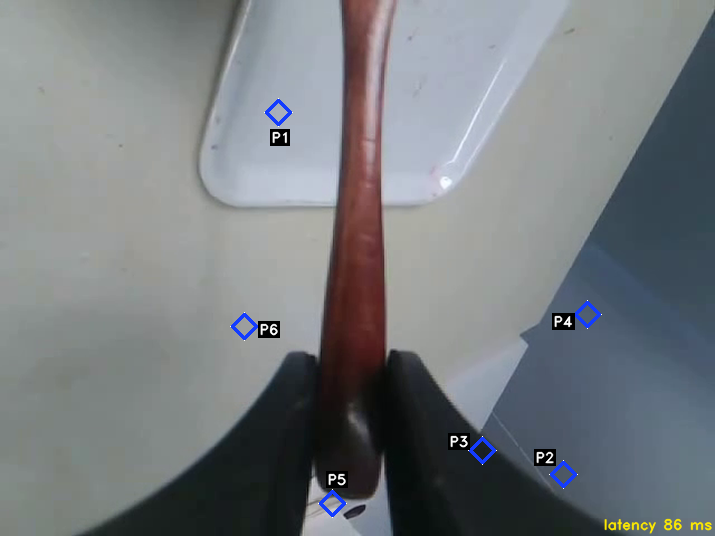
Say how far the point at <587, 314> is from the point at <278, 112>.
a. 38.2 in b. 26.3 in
a. 38.2 in
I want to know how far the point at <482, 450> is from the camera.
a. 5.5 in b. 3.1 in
b. 3.1 in
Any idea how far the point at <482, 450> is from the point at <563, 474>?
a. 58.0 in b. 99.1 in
a. 58.0 in
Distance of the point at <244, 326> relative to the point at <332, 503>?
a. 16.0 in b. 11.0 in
a. 16.0 in
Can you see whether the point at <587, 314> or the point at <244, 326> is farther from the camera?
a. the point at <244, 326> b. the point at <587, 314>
b. the point at <587, 314>
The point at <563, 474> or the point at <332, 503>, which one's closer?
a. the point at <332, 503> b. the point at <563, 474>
a. the point at <332, 503>
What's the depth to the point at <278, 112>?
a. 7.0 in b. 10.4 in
b. 10.4 in
